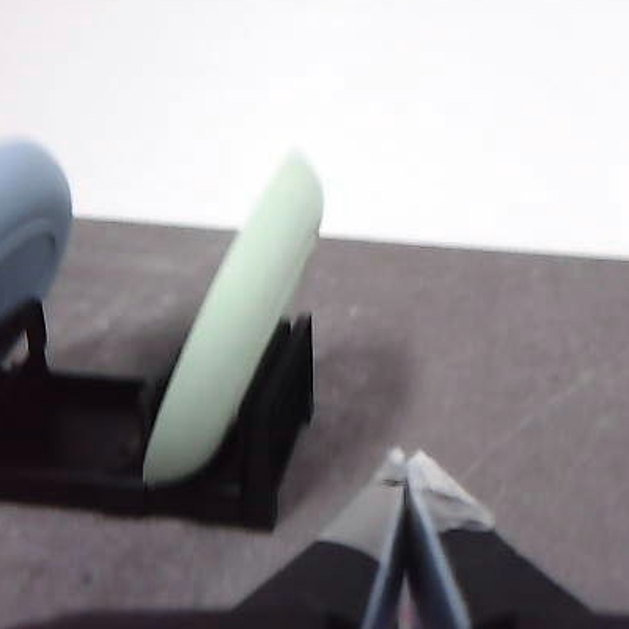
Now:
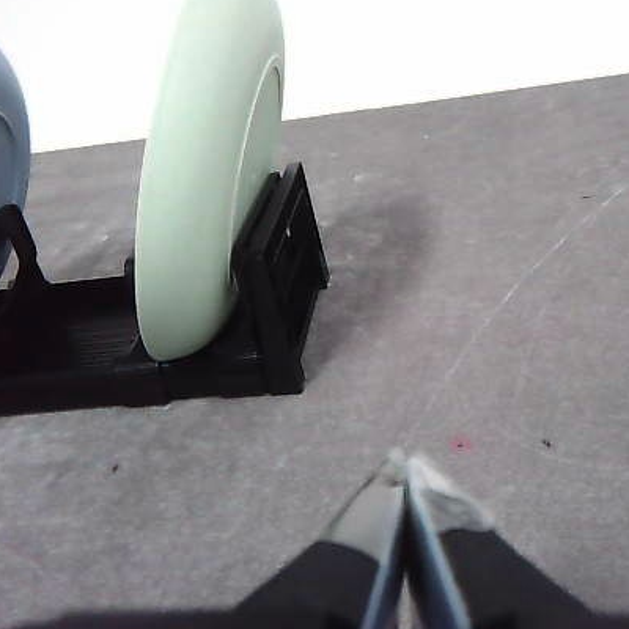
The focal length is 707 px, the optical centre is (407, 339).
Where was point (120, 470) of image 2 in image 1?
[91, 583]
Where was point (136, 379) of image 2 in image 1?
[120, 491]
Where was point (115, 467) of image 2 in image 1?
[87, 579]
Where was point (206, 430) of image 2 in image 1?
[178, 555]
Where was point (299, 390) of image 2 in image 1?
[270, 528]
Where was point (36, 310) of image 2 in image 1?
[34, 396]
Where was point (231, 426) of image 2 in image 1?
[202, 556]
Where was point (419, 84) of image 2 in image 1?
[421, 228]
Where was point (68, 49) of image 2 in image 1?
[105, 132]
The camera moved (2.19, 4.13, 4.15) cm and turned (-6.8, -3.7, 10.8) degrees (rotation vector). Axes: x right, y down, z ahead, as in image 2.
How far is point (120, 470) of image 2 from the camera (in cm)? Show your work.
Match in image 1: (91, 583)
Lens distortion: small
Without the rotation = (91, 583) rotated by (6.8, 3.7, -10.8) degrees = (195, 535)
Shift in x = 195 − 120 = 75 px
Pixels from centre = 195 − 407 = -212 px
Depth = (focal length × move right − pixels from centre × move ahead) ÷ shift = (707 × 2.19 − (-212) × 4.15) ÷ 75 = (1548.33 − (-879.8)) ÷ 75 = 2428.13 ÷ 75 = 32.4 cm
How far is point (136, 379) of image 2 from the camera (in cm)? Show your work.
Match in image 1: (120, 491)
Lens distortion: small
Without the rotation = (120, 491) rotated by (6.8, 3.7, -10.8) degrees = (201, 447)
Shift in y = 447 − 379 = 68 px
Pixels from centre = 447 − 339 = 108 px
Depth = (focal length × move down − pixels from centre × move ahead) ÷ shift = (707 × 4.13 − 108 × 4.15) ÷ 68 = (2919.91 − 448.2) ÷ 68 = 2471.71 ÷ 68 = 36.3 cm
